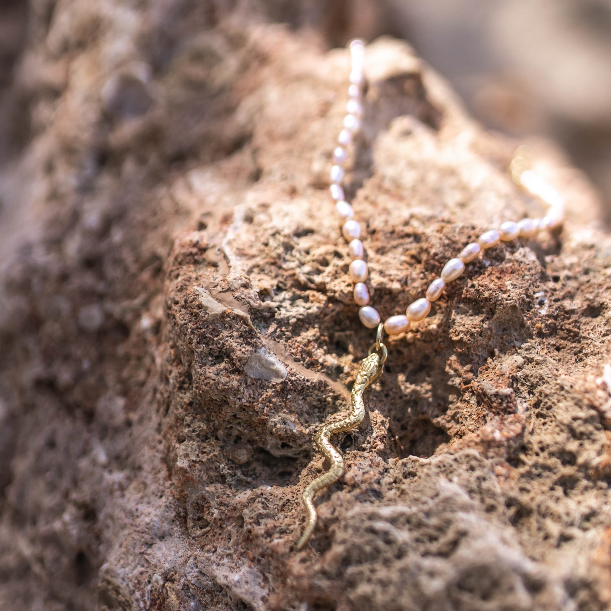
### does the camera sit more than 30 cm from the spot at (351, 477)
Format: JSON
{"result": false}

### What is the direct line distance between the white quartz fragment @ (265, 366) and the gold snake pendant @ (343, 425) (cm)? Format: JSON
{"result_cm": 1.8}

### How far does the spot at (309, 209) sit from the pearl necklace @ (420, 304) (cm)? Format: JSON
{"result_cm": 3.4}

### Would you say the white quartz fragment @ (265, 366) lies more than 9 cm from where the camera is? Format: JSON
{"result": true}

